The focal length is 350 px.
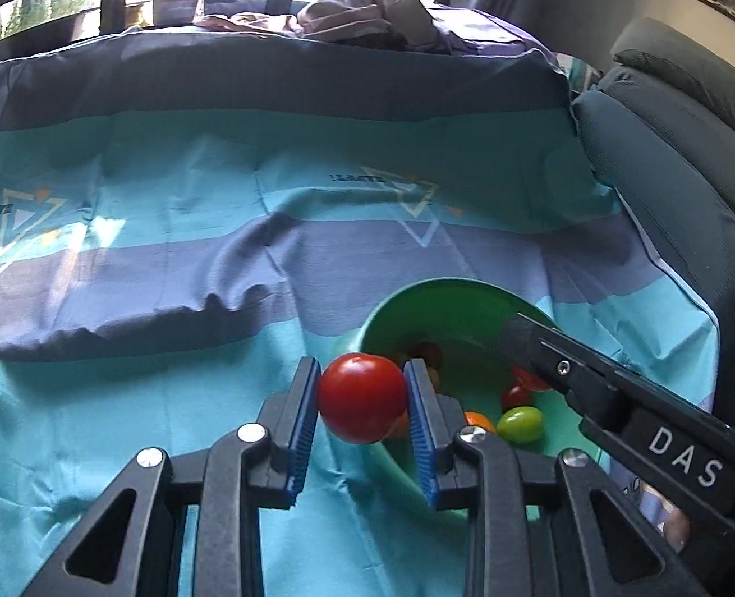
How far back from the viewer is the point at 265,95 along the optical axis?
456 mm

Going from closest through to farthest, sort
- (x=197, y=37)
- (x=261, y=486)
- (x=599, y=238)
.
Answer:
(x=261, y=486)
(x=197, y=37)
(x=599, y=238)

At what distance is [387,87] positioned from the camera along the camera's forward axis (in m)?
0.505

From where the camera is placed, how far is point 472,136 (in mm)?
554

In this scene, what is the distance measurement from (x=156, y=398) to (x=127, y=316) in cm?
7.0

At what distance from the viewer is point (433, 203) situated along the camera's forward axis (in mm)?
508

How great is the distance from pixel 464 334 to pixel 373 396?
22.5cm

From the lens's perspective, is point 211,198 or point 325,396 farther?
point 211,198

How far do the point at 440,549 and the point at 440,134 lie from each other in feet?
1.965

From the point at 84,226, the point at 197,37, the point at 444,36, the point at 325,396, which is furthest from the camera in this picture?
the point at 444,36

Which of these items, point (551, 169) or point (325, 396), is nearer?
point (325, 396)

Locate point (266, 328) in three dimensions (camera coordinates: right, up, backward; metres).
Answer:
(-0.080, -0.024, -0.264)

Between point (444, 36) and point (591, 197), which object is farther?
point (591, 197)

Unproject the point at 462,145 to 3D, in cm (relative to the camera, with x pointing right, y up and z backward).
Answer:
(17.2, 27.4, -55.9)

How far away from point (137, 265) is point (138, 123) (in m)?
0.251

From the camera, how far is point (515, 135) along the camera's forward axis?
549 millimetres

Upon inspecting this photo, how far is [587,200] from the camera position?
535 mm

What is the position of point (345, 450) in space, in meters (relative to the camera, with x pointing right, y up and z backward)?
(-0.014, -0.100, -0.210)

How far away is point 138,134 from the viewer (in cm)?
37.3

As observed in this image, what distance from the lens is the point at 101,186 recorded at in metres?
0.346

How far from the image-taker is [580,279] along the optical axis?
0.500 m

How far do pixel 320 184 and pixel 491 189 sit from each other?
310 mm

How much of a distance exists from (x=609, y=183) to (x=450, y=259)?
0.451m
